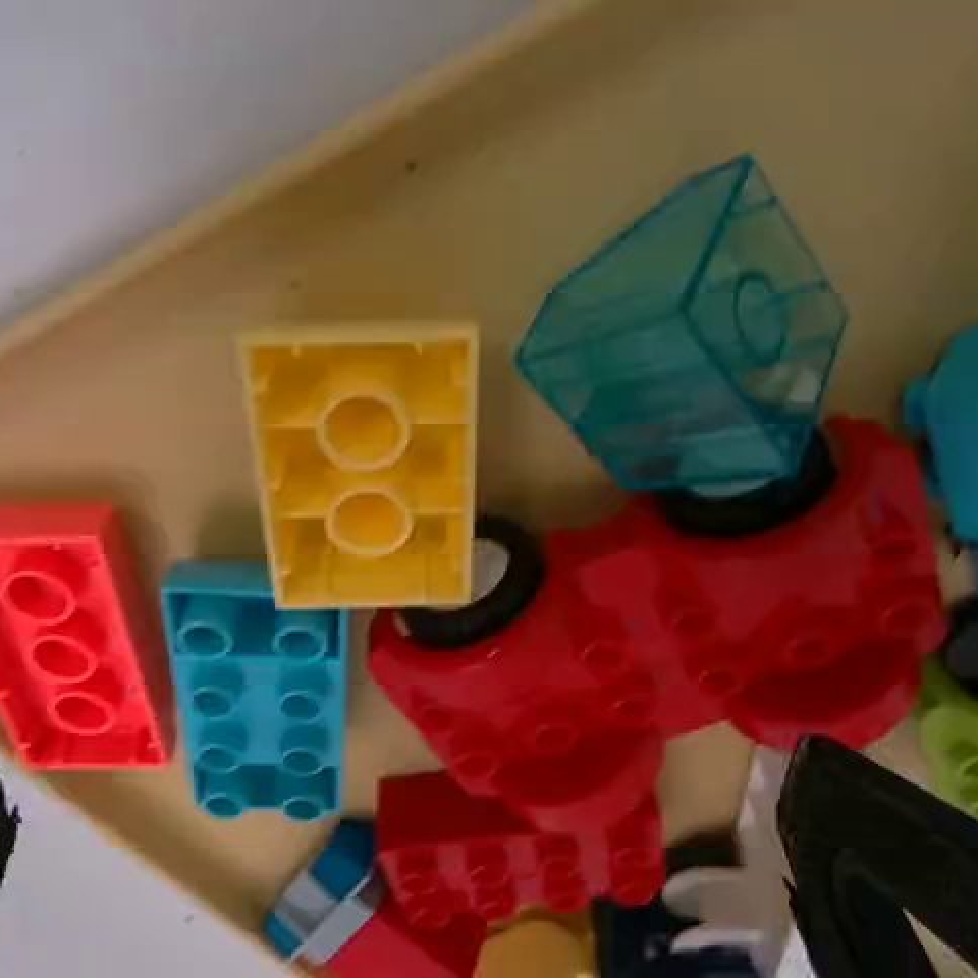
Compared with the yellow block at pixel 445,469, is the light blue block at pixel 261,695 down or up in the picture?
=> down
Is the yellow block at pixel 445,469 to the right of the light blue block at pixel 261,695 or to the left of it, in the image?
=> right
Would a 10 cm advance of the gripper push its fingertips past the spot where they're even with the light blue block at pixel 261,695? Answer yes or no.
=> yes
